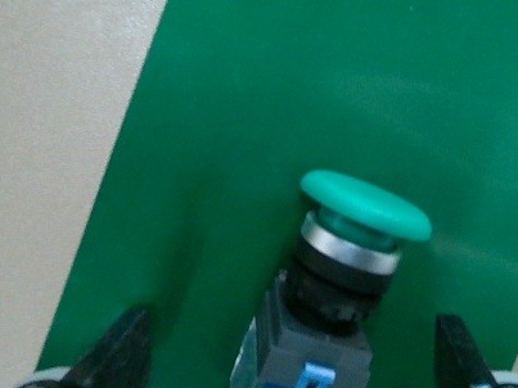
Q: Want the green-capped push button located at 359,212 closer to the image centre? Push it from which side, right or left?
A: right
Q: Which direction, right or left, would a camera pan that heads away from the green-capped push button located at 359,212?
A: left
